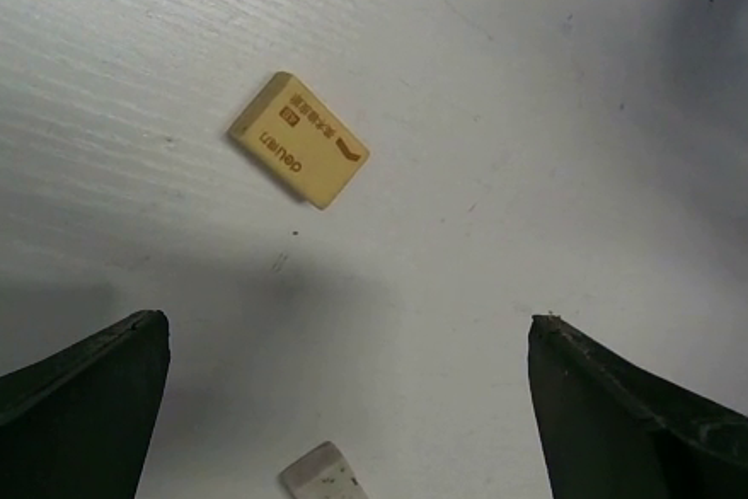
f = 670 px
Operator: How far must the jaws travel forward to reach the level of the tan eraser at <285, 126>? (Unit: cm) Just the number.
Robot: 6
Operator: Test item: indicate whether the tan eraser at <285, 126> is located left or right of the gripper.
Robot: left
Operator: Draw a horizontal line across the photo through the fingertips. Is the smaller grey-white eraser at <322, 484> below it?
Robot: yes
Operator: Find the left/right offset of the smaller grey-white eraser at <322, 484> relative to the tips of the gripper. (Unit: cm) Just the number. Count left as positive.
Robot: 1
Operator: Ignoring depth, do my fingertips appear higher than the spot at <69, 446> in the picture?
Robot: yes
